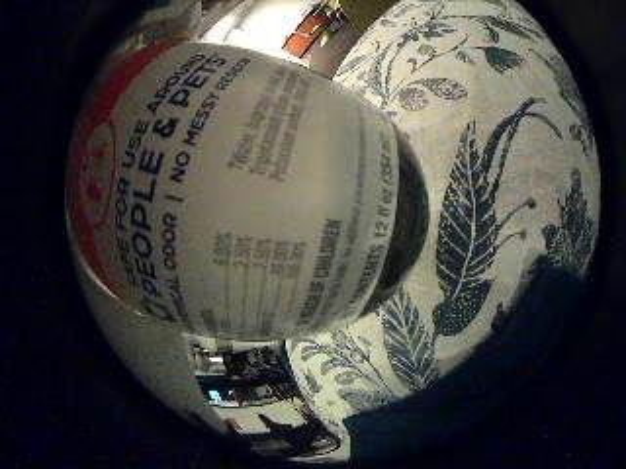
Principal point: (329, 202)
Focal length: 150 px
Tell me the distance from the viewpoint to the spot at pixel <409, 75>.
Answer: 3.3 inches.
Please identify which of the spot at pixel <372, 96> and the spot at pixel <448, 186> is nearest the camera.
Answer: The spot at pixel <448, 186>.
Based on this photo, what's the distance between the spot at pixel <429, 192> and the spot at pixel <448, 225>?
Answer: 0.8 inches.
What's the distance from my viewpoint to the spot at pixel <370, 75>?
Answer: 4.6 inches.
Depth of the spot at pixel <429, 192> from the viewer?
Answer: 2.8 inches.
I want to know how far the spot at pixel <448, 225> is from the camera.
Answer: 2.4 inches.
Depth reading at the spot at pixel <386, 325>?
Answer: 2.7 inches.
